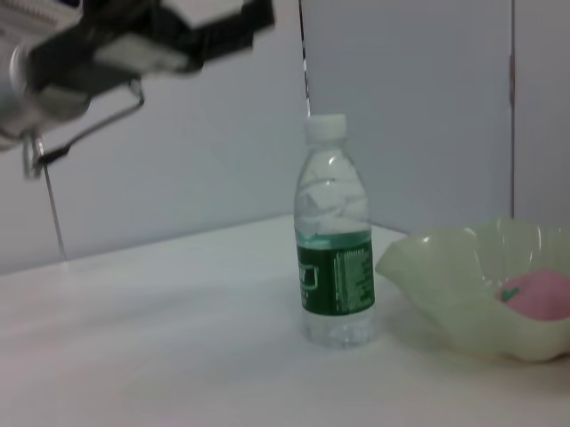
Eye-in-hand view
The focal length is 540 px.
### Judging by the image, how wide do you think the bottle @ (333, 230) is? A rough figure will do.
6 cm.

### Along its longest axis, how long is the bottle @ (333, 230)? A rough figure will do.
18 cm.

